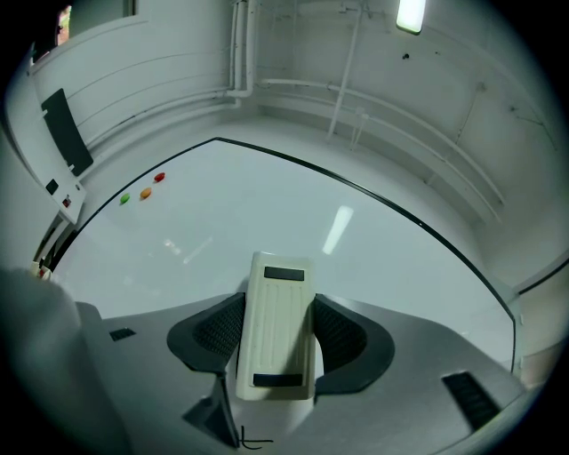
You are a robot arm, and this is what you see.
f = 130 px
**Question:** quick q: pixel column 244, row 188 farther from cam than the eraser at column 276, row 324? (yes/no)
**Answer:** Yes.

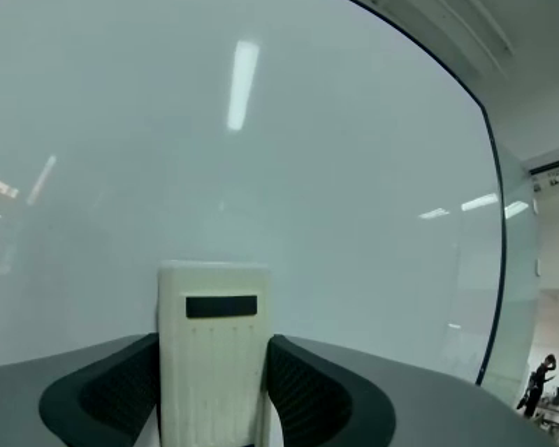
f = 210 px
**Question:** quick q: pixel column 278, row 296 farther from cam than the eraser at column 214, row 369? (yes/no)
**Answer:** Yes.

